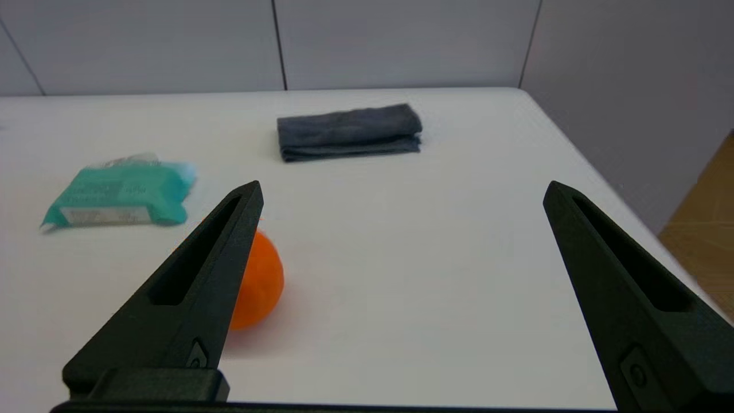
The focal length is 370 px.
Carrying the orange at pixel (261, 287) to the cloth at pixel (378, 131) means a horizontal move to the right in the frame.
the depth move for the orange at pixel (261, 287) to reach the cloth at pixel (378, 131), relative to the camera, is farther
